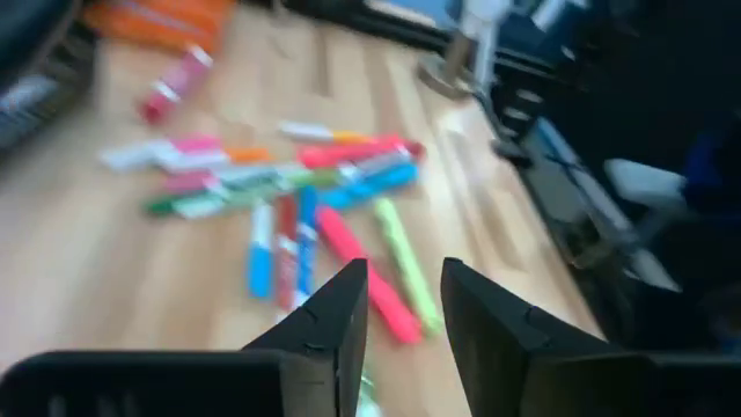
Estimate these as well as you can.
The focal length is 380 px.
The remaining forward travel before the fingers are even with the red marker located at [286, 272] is 13.6 cm.
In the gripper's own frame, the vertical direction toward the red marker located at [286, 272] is down.
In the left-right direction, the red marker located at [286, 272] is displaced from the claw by 7.1 cm left.
